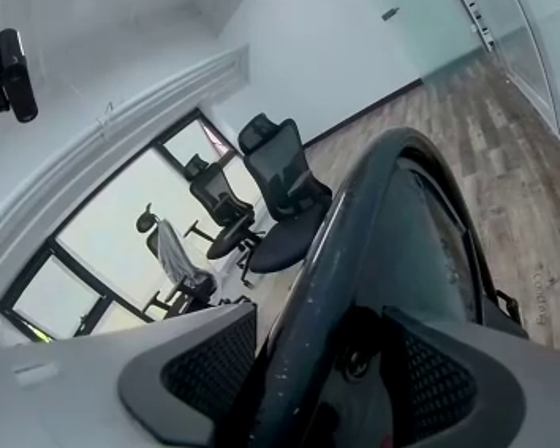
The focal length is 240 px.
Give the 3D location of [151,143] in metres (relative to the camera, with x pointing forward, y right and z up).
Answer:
(2.804, -1.655, 0.983)

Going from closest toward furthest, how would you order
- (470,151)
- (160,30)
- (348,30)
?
(470,151) < (348,30) < (160,30)

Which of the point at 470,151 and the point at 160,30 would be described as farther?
the point at 160,30

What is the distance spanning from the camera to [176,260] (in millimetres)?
1776

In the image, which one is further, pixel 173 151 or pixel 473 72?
pixel 173 151

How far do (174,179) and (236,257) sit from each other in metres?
1.27

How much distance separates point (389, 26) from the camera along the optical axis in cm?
195.9

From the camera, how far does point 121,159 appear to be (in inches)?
96.63

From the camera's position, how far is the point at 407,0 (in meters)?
1.66

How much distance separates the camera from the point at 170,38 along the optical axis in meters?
2.65

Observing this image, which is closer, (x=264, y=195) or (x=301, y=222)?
(x=301, y=222)

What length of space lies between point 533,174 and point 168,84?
3.25m

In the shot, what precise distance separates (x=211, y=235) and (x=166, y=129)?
5.141 feet

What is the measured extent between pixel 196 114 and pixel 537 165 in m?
3.79

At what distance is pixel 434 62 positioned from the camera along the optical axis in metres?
2.04

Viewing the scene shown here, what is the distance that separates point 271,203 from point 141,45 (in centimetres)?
284.6

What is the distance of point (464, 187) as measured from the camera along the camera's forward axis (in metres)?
1.13

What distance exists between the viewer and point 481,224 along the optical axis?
928mm

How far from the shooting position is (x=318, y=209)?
1289 millimetres

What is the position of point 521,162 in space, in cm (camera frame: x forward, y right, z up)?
(88.3, 130.4, 31.5)

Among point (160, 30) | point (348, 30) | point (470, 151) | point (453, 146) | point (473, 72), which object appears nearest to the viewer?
point (470, 151)

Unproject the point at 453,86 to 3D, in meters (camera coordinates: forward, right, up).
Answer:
(1.814, 1.746, 1.405)

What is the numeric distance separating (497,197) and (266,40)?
3.36 metres
